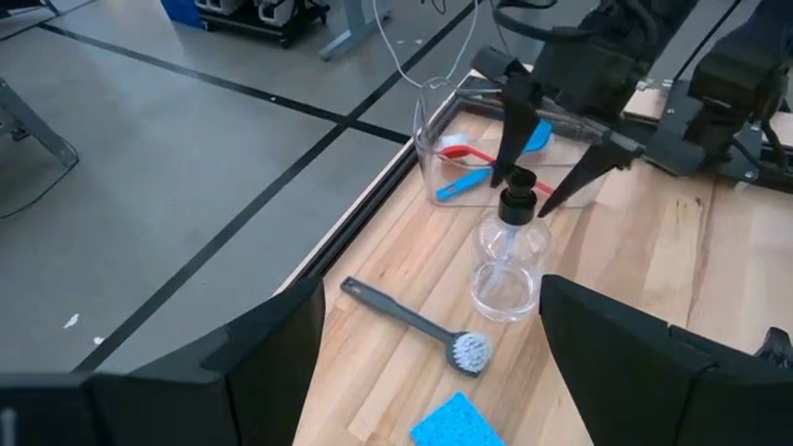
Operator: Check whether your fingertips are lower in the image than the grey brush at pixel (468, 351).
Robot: no
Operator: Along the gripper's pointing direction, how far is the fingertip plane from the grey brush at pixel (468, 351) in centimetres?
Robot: 23.0
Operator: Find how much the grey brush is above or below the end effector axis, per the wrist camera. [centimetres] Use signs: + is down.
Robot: 19.3
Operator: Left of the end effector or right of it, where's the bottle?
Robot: right
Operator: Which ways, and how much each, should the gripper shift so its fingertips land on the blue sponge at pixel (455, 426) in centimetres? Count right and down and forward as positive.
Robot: (4.0, 24.4, 18.6)
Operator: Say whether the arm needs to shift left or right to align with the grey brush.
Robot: right
